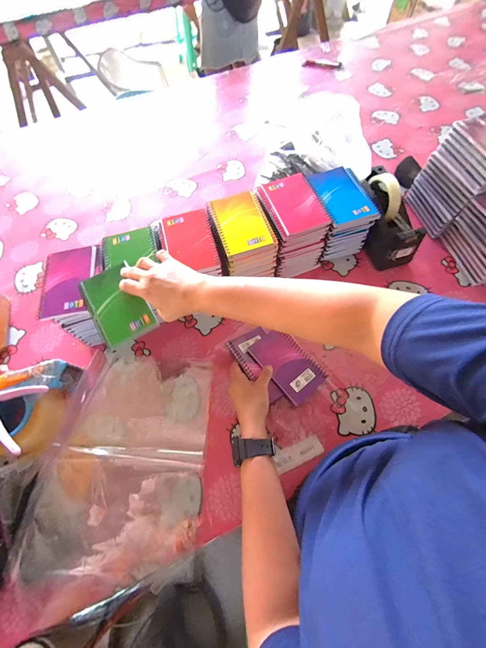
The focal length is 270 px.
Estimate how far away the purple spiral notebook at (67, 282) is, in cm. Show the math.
Endpoints: (97, 246), (40, 320)
True size ≈ 15.5 cm
Size in pixels = sqrt((97 - 40)^2 + (320 - 246)^2) = 93 px
Distance = focal length * true size / size in pixels = 270 * 15.5 / 93 = 45.0 cm
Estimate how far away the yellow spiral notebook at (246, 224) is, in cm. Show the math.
Endpoints: (231, 196), (253, 252)
True size ≈ 10.5 cm
Size in pixels = sqrt((253 - 231)^2 + (252 - 196)^2) = 60 px
Distance = focal length * true size / size in pixels = 270 * 10.5 / 60 = 47.2 cm
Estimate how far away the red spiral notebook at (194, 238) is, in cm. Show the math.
Endpoints: (196, 210), (213, 275)
True size ≈ 11.8 cm
Size in pixels = sqrt((213 - 196)^2 + (275 - 210)^2) = 67 px
Distance = focal length * true size / size in pixels = 270 * 11.8 / 67 = 47.6 cm
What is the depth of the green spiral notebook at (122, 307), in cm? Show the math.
Endpoints: (102, 272), (135, 338)
True size ≈ 11.5 cm
Size in pixels = sqrt((135 - 102)^2 + (338 - 272)^2) = 74 px
Distance = focal length * true size / size in pixels = 270 * 11.5 / 74 = 42.0 cm
